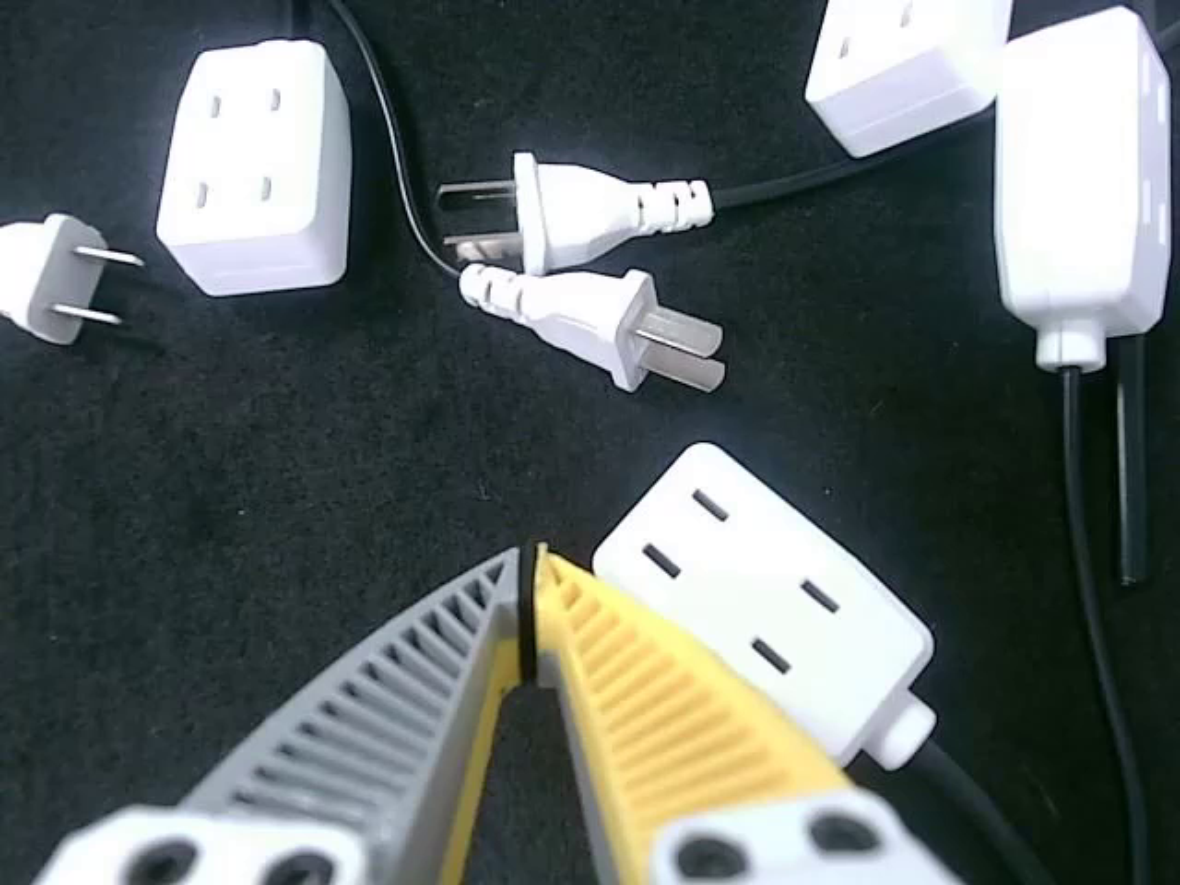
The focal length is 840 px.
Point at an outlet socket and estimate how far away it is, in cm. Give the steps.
Pixel: (767, 620)
Edge pixels: (643, 497), (928, 730)
Span in the image = √((928 - 643)² + (730 - 497)²) = 368 px
Physical span ≈ 5.6 cm
Depth = focal length × physical span / span in the image = 840 × 5.6 / 368 = 12.8 cm
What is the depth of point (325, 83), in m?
0.163
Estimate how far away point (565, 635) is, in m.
0.111
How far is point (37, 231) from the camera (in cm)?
16.5
